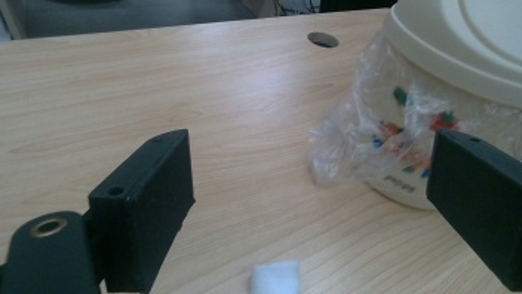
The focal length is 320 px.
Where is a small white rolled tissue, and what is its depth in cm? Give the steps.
Location: (275, 287)
Edge pixels: (249, 283), (298, 283)
Size in the image = 298 - 249 = 49 px
Actual size: about 3.1 cm
Distance = focal length * actual size / size in the image = 320 * 3.1 / 49 = 20.2 cm
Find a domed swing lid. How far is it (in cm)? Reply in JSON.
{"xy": [482, 48], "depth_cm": 18.8}
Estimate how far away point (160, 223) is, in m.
0.077
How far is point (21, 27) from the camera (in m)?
1.333
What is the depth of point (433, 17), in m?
0.201
